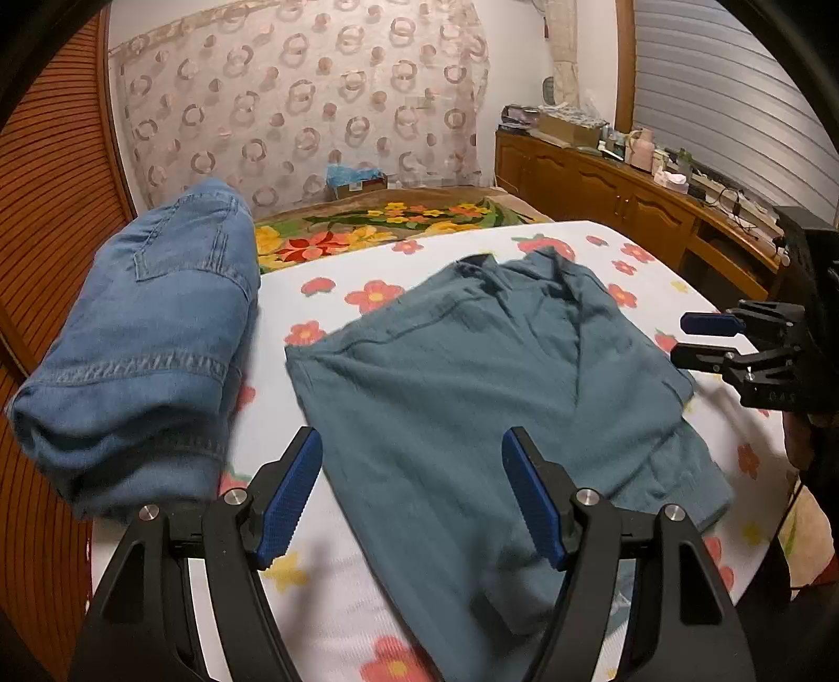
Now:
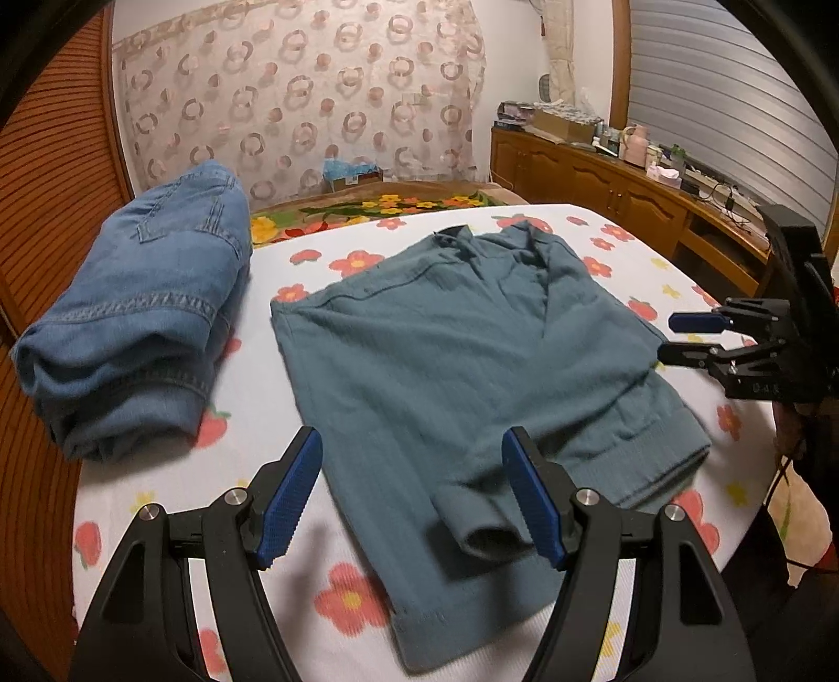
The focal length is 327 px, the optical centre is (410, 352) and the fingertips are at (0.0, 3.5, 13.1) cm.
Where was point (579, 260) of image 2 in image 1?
[608, 294]
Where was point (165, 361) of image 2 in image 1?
[175, 429]
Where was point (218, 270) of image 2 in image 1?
[226, 318]
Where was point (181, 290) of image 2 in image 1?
[187, 348]
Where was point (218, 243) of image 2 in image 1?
[223, 284]
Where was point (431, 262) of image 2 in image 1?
[457, 298]
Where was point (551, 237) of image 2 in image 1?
[580, 269]
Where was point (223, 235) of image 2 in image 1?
[229, 273]
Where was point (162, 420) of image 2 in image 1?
[179, 492]
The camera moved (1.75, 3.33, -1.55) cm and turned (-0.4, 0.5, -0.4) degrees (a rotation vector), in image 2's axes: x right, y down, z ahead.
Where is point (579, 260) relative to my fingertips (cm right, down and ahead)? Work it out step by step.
In image 1: (608, 294)
Lens distortion: too large to triangulate
Depth: about 24.8 cm
Right of the camera: about 14.7 cm
Down from the camera: about -7.9 cm
Offset = (right, down, depth) - fingertips = (14.7, -7.9, 24.8) - (0.0, 3.5, 13.1) = (14.7, -11.4, 11.7) cm
Is that point where the fingertips would close? no
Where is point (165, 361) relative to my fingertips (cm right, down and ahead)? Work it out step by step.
In image 1: (175, 429)
Lens distortion: too large to triangulate
Depth: about 15.5 cm
Right of the camera: about -14.7 cm
Down from the camera: about 0.6 cm
Offset = (right, down, depth) - fingertips = (-14.7, 0.6, 15.5) - (0.0, 3.5, 13.1) = (-14.7, -2.9, 2.4) cm
Is that point where the fingertips would close? no
